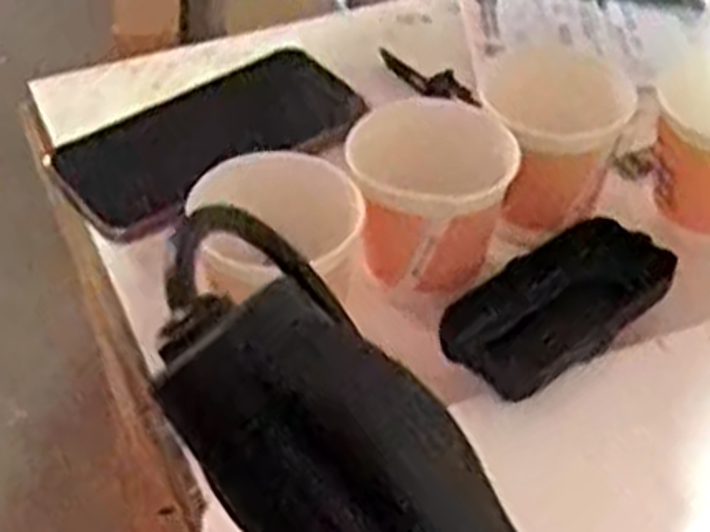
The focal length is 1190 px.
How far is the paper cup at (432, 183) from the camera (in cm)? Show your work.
Edges: (432, 97), (432, 295)
Physical size: about 8.7 cm
Apparent size = 295 - 97 = 198 px
Depth = focal length * physical size / apparent size = 1190 * 8.7 / 198 = 52.3 cm
